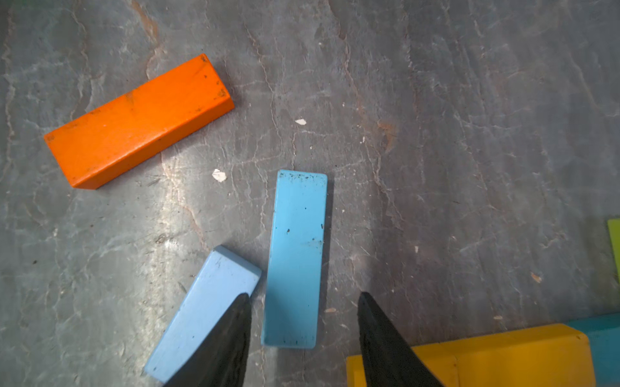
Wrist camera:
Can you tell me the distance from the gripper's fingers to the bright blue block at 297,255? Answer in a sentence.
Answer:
The gap between the jaw tips and the bright blue block at 297,255 is about 28 mm.
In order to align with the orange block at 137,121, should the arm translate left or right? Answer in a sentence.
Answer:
In the photo, the orange block at 137,121 is found to the left of the gripper.
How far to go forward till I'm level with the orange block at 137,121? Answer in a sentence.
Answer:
The remaining forward travel before the fingers are even with the orange block at 137,121 is 53 mm.
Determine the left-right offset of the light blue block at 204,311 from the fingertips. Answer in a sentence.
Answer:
The left/right gap between the gripper fingers and the light blue block at 204,311 measures 51 mm left.
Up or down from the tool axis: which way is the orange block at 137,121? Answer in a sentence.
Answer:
In the tool frame, pointing straight at the orange block at 137,121 requires the gripper to move up.
